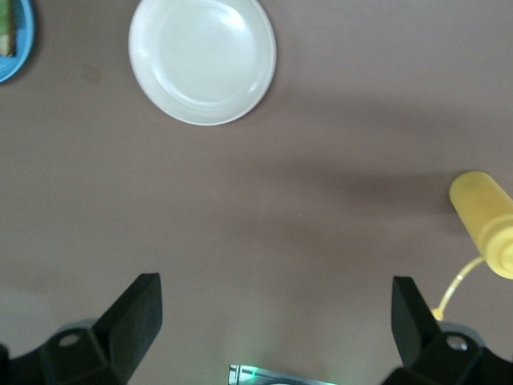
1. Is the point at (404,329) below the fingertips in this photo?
yes
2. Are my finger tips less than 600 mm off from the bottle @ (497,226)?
yes
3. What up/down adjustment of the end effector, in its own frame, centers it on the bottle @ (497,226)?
down by 55 mm
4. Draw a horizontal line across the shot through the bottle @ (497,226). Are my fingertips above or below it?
below
